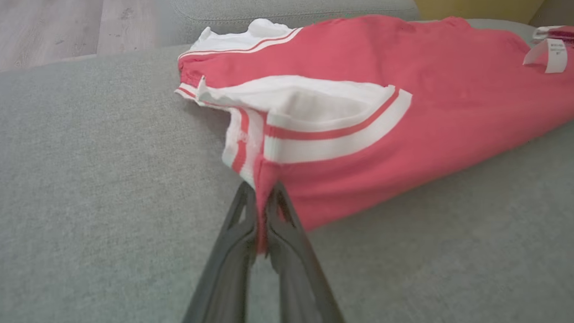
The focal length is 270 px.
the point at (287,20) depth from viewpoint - 49.2cm
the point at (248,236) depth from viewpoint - 7.7cm
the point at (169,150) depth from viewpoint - 18.2cm
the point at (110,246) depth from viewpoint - 13.5cm
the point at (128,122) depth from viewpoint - 19.7cm
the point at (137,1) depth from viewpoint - 128.7cm
